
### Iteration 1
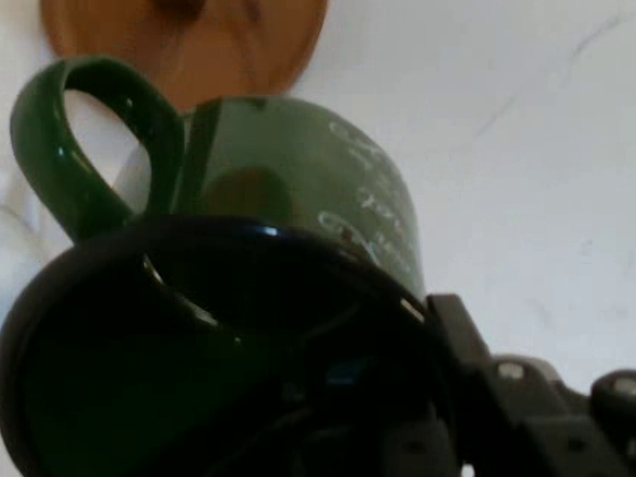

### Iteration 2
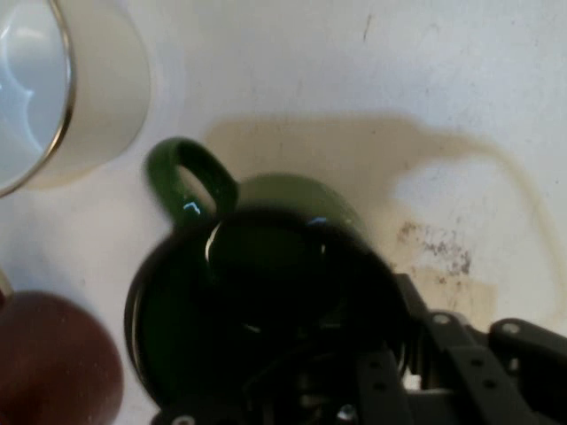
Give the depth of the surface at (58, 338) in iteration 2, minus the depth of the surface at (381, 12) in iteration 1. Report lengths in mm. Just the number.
-216
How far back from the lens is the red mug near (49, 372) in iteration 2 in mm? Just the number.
226
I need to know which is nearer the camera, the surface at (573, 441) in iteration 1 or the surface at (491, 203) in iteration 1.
surface at (573, 441) in iteration 1
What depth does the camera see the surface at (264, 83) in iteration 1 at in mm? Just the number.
454
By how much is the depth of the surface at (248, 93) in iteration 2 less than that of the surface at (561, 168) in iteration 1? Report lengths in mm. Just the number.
201
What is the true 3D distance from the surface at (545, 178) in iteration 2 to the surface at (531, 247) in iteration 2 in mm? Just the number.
30
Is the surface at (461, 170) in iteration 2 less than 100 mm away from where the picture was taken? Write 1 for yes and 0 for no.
0
